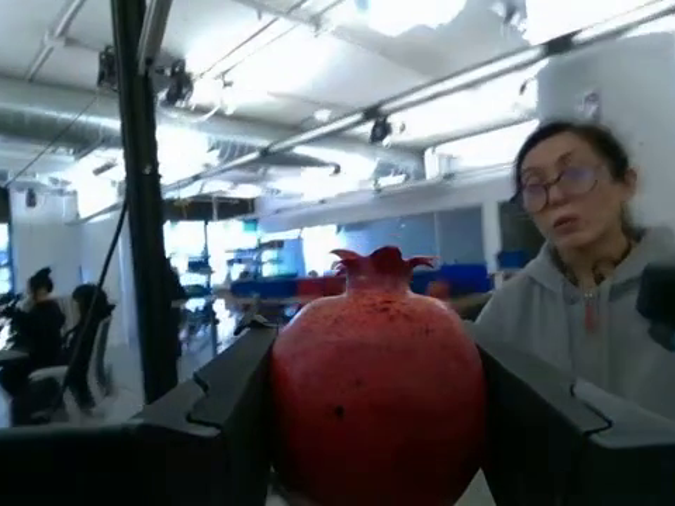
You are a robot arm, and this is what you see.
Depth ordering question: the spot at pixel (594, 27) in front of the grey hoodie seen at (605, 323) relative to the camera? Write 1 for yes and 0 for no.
0

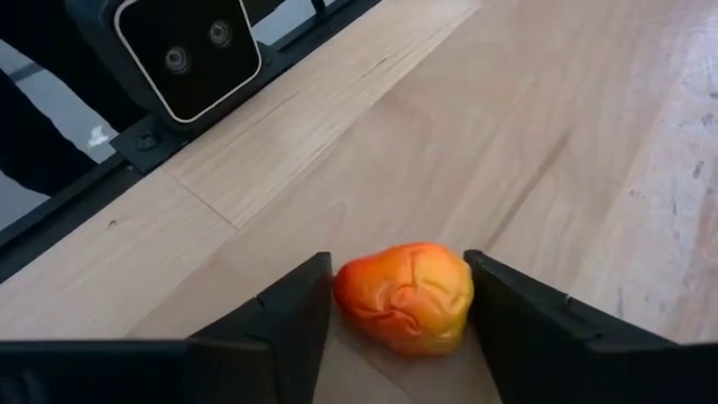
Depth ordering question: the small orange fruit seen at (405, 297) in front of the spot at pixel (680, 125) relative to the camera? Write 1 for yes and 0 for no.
1

